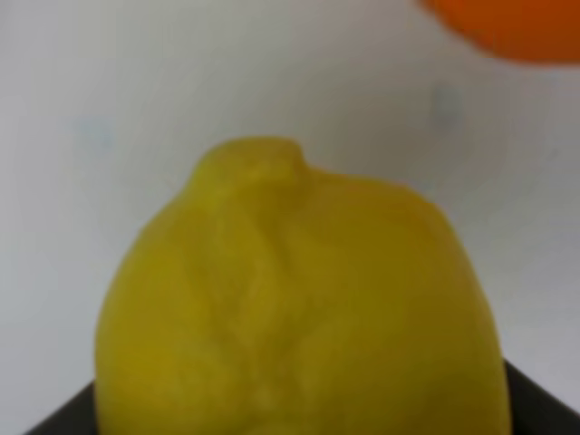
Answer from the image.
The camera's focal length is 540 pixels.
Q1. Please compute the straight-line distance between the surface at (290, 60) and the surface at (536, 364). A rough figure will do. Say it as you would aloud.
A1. eighty-one millimetres

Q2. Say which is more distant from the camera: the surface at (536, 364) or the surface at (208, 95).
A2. the surface at (208, 95)

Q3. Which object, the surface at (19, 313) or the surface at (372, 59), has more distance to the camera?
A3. the surface at (19, 313)

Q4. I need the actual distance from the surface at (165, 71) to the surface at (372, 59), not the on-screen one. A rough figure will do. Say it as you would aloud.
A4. forty-seven millimetres

